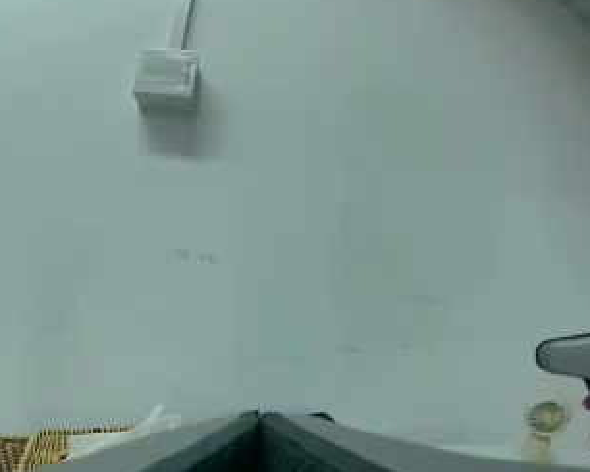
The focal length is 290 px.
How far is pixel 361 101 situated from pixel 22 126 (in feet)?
1.960

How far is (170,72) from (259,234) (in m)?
0.284

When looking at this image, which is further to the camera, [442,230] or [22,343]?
[442,230]

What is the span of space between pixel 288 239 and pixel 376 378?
291mm

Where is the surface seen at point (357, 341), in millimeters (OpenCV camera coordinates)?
(109, 177, 471)

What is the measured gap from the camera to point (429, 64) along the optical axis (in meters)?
0.603

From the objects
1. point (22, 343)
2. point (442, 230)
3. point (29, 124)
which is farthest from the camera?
point (442, 230)

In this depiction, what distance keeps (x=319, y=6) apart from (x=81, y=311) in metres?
0.717

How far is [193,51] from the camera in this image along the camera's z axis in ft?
1.469

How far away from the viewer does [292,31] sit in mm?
507

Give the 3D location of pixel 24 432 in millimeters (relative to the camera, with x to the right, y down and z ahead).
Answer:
(-432, 313, 287)

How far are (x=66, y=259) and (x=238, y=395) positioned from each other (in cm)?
33.8

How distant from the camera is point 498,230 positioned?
0.606 m

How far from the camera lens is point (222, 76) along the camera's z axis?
0.457m

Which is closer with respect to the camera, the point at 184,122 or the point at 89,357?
the point at 89,357

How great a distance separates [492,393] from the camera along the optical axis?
0.562m

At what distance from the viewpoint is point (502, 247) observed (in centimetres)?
60.5

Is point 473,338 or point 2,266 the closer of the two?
point 2,266

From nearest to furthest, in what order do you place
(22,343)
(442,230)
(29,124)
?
(22,343) → (29,124) → (442,230)

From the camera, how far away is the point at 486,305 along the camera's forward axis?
0.573 metres

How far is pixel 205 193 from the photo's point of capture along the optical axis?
0.427 metres

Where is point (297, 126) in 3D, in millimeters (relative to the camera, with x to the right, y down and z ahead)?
(7, -187, 485)

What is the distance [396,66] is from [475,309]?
530 mm
